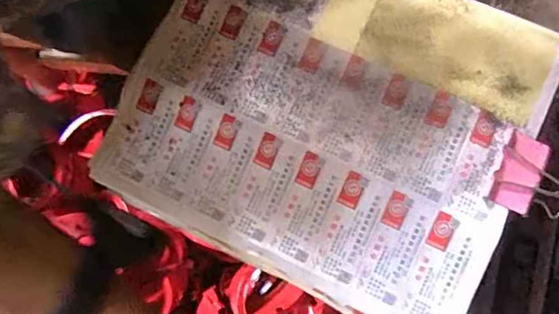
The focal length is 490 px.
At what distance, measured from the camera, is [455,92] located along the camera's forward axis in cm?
32.1

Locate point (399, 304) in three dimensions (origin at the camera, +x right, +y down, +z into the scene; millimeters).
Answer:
(81, 97, 321)

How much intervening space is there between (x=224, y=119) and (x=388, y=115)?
115 millimetres

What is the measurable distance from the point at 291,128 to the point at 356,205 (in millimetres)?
69

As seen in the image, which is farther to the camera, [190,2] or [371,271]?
[190,2]

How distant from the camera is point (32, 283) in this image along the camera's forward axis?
38.5 centimetres

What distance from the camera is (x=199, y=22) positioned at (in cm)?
36.3

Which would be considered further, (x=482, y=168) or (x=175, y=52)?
(x=175, y=52)

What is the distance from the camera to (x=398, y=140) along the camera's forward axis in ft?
1.065

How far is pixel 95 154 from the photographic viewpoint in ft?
1.212

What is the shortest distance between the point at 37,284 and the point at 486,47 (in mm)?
365

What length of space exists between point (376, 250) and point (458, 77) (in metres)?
0.131

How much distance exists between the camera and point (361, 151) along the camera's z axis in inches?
12.90

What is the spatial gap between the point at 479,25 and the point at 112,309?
0.345m

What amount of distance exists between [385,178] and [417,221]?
0.035m

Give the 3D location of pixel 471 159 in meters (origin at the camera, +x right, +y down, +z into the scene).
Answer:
(0.130, 0.001, 0.314)

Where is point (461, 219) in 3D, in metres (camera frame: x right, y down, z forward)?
(0.120, 0.041, 0.310)

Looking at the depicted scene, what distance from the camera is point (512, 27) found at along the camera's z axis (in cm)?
32.2

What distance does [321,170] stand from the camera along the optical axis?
0.333m

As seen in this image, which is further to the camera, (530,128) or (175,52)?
(175,52)

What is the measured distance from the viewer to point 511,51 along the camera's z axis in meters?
0.319
